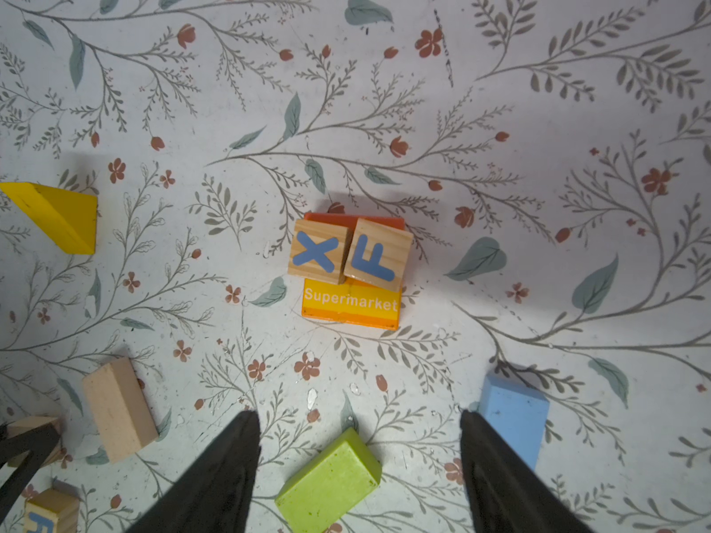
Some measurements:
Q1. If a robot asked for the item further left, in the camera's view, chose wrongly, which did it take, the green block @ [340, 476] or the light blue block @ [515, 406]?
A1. the light blue block

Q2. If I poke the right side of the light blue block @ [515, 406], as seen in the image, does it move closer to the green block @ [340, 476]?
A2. yes

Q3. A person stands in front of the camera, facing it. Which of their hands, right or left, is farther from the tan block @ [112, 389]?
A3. left

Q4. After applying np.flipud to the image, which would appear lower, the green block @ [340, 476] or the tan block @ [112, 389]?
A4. the tan block

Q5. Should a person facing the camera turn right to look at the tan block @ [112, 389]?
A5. yes

